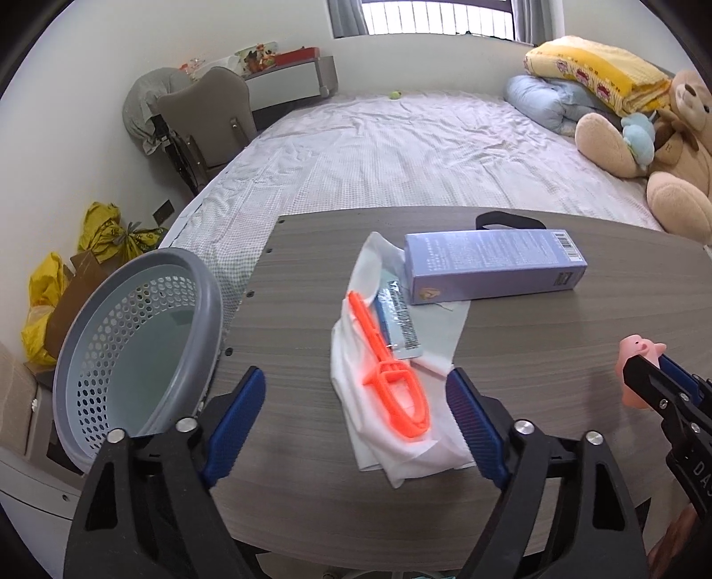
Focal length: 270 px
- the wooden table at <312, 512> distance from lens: 11.9 centimeters.
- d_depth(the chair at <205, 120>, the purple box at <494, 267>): 71.4 centimeters.
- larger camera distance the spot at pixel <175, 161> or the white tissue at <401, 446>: The spot at pixel <175, 161>.
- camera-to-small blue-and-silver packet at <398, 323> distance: 17.8 centimeters.
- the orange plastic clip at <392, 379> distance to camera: 14.8 centimeters.
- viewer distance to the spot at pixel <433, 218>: 26.1 centimeters.
